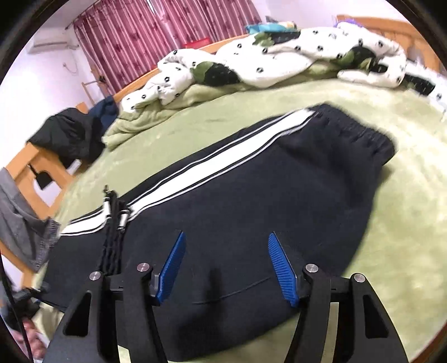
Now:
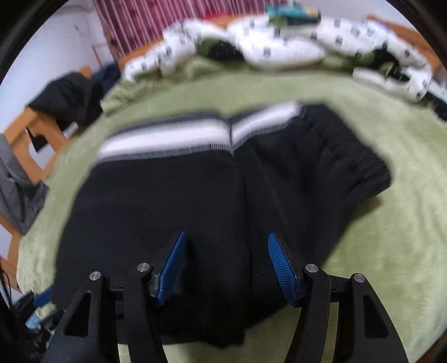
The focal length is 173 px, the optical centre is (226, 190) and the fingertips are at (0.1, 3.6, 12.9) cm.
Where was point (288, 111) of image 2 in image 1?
[302, 113]
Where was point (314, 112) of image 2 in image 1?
[323, 110]
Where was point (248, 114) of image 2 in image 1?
[267, 121]
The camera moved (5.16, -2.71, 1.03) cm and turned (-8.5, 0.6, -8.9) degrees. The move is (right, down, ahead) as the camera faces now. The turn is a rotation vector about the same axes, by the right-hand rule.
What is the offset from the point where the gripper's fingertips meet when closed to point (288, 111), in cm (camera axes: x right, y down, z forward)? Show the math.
Match in image 1: (302, 113)
Lens distortion: too large to triangulate
Depth: about 19.2 cm
Right of the camera: about 7.8 cm
Down from the camera: about -10.0 cm
From the fingertips = (right, down, depth) - fingertips = (7.8, -10.0, 19.2) - (0.1, 3.6, 12.9) = (7.7, -13.6, 6.3) cm
Between the fingers? no
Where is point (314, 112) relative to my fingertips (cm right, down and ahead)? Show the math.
Match in image 1: (323, 110)
Lens distortion: too large to triangulate
Depth: about 17.2 cm
Right of the camera: about 10.5 cm
Down from the camera: about -9.3 cm
From the fingertips = (right, down, depth) - fingertips = (10.5, -9.3, 17.2) - (0.1, 3.6, 12.9) = (10.4, -12.9, 4.3) cm
Between the fingers? no
